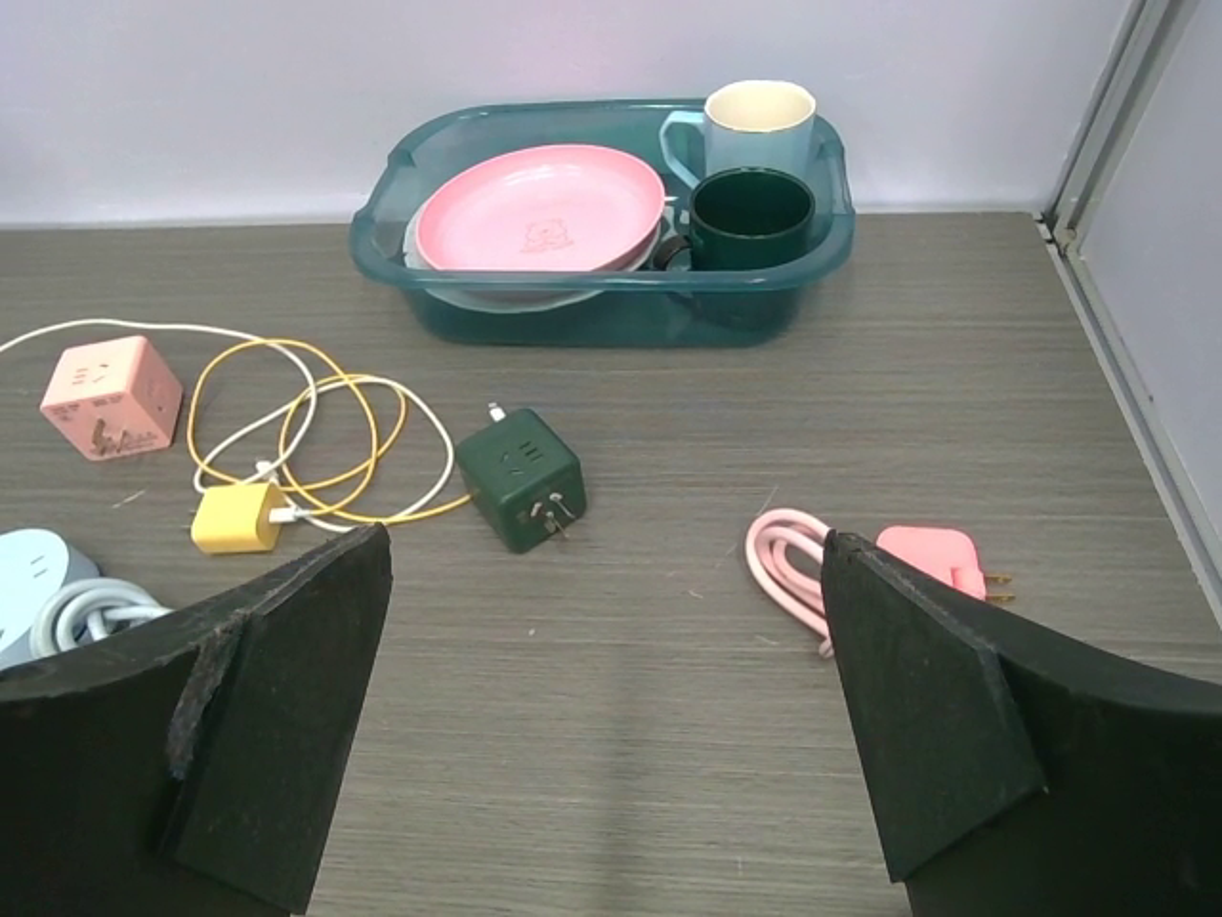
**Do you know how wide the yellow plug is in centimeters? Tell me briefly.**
The yellow plug is approximately 4.6 centimeters in width.

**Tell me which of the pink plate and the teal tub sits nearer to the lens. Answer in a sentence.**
In the depth comparison of the pink plate and the teal tub, the closer one is the teal tub.

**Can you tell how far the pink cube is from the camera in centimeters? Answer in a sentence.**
The camera is separated from the pink cube by 49.3 centimeters.

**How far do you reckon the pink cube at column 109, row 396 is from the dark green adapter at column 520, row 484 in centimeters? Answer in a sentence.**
The actual distance between the pink cube and the dark green adapter is close to 29.7 centimeters.

